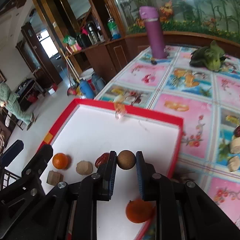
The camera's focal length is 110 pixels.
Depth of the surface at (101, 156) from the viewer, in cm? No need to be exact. around 18cm
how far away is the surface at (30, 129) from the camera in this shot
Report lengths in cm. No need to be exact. around 203cm
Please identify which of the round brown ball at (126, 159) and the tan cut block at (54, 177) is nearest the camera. the round brown ball
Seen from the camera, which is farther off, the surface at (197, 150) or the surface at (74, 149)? the surface at (74, 149)
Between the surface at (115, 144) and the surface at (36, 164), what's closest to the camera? the surface at (36, 164)
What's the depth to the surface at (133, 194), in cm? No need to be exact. around 14cm
